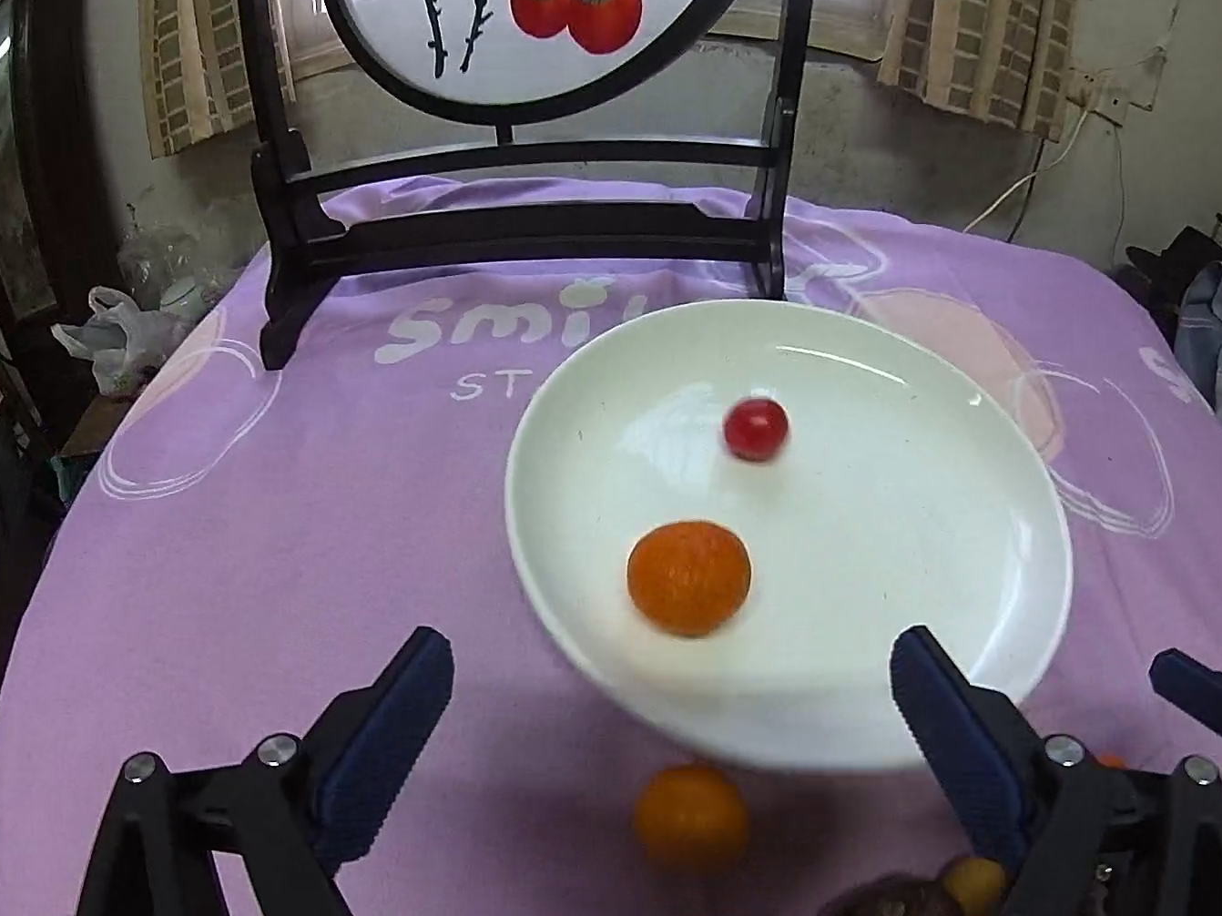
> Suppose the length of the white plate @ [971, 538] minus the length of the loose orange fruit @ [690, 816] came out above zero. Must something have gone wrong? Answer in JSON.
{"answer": "no"}
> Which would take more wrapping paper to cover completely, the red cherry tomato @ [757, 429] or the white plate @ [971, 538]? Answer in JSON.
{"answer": "the white plate"}
